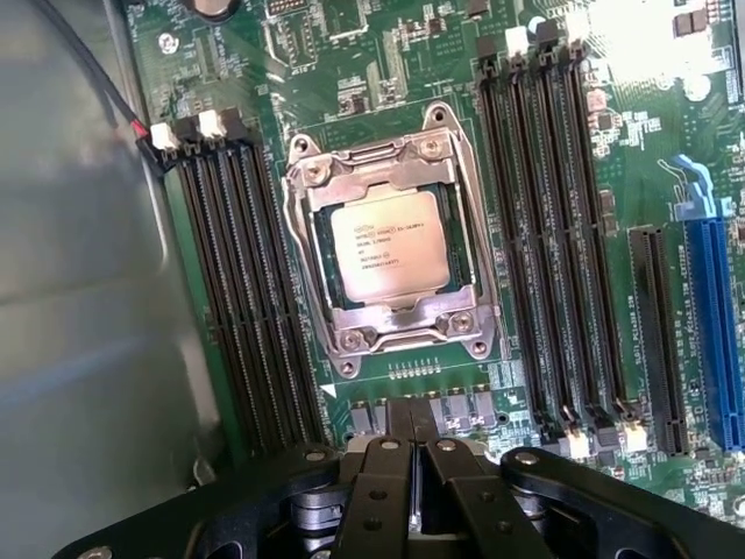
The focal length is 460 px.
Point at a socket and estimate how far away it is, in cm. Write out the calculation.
Location: (389, 263)
Edges: (303, 267), (486, 224)
Size in pixels = √((486 - 303)² + (267 - 224)²) = 188 px
Real size ≈ 7.5 cm
Distance = focal length × real size / size in pixels = 460 × 7.5 / 188 = 18.4 cm
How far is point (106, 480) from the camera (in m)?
0.15
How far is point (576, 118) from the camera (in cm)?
16.9
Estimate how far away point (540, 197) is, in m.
0.17
